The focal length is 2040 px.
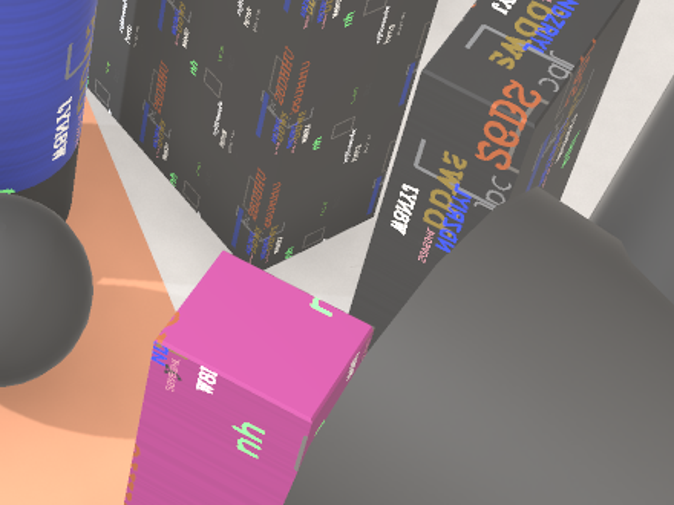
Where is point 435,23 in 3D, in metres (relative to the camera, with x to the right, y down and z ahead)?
(0.042, -0.098, 0.872)

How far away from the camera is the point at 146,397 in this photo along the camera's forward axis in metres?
0.539

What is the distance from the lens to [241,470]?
54.1 cm

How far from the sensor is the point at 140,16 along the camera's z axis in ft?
2.469

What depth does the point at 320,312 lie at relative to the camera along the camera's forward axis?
536mm

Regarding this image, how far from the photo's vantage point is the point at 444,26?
2.862ft

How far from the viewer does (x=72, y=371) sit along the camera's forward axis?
0.720 m

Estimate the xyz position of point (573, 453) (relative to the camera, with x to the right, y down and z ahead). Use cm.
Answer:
(3.5, 3.0, 30.7)

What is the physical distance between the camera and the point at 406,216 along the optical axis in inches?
24.01

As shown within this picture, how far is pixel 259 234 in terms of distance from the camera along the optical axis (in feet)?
2.446

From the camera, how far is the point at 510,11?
0.591m

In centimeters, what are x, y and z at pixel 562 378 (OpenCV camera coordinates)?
(3.4, 1.9, 31.1)
